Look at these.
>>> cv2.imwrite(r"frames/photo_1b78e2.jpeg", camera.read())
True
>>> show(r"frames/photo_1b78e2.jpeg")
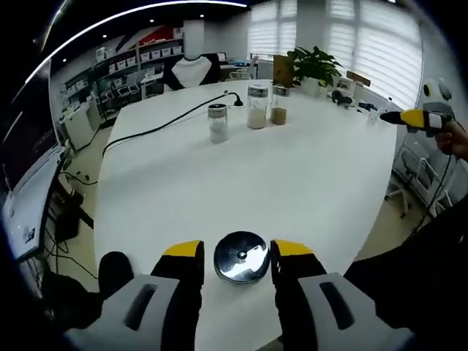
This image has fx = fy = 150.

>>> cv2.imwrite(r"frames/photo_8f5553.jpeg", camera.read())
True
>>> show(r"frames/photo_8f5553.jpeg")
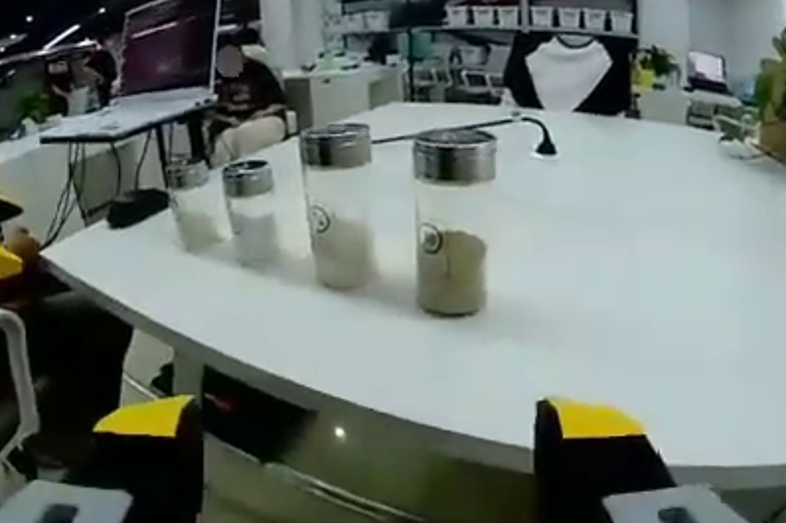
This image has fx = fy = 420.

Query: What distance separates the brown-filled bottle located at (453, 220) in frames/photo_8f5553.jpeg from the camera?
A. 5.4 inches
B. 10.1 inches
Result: B. 10.1 inches
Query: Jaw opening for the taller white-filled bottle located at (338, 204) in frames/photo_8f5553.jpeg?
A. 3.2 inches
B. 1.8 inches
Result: B. 1.8 inches
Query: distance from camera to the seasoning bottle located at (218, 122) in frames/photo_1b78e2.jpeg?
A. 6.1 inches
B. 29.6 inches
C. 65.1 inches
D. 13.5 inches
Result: D. 13.5 inches
